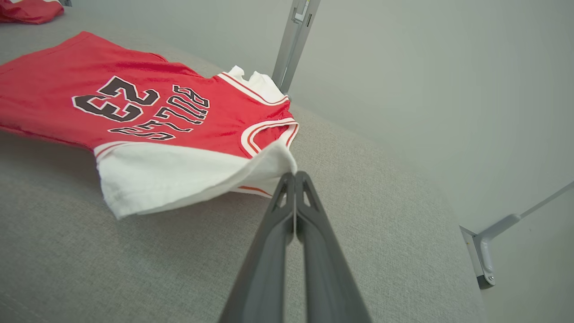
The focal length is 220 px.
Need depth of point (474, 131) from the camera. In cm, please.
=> That's 68 cm.
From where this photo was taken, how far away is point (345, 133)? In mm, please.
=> It's about 490 mm away.
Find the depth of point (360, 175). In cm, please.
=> I'd estimate 38 cm.
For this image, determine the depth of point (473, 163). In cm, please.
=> About 73 cm from the camera.
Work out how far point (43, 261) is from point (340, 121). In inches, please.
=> roughly 31 in
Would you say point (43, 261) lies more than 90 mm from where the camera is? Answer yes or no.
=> yes
